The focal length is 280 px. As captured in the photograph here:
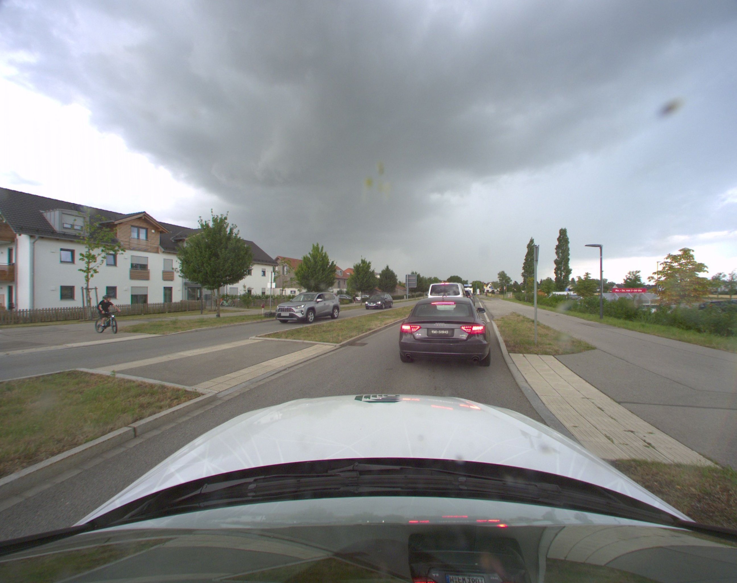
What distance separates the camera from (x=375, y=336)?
381 inches

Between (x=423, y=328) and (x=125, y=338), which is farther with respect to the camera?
(x=125, y=338)

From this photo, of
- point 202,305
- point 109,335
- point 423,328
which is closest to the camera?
point 423,328

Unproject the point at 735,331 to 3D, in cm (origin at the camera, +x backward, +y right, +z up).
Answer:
(-992, 1301, -148)

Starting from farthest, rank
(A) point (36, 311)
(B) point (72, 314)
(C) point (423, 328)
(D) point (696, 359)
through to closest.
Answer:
(B) point (72, 314) → (A) point (36, 311) → (D) point (696, 359) → (C) point (423, 328)

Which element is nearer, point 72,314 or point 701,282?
point 701,282

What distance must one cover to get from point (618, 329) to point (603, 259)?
546 cm

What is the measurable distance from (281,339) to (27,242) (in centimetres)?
646

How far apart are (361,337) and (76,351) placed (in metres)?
8.11

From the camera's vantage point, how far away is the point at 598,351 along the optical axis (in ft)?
20.9

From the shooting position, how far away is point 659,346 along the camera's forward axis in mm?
7187

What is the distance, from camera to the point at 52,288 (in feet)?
69.0

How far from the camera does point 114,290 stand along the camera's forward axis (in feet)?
81.2

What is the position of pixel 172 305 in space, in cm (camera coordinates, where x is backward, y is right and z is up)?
(-2539, -1855, -142)

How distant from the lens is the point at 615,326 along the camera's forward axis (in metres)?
12.1

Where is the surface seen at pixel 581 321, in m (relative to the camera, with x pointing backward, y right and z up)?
(-13.87, 10.45, -1.59)

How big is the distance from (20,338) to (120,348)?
690 centimetres

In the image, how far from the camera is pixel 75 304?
22261mm

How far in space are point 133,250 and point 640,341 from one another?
117 ft

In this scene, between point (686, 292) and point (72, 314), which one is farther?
point (72, 314)

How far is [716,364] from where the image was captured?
5.41 m

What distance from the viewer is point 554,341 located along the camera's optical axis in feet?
25.1

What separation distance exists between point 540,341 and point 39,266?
3226 cm
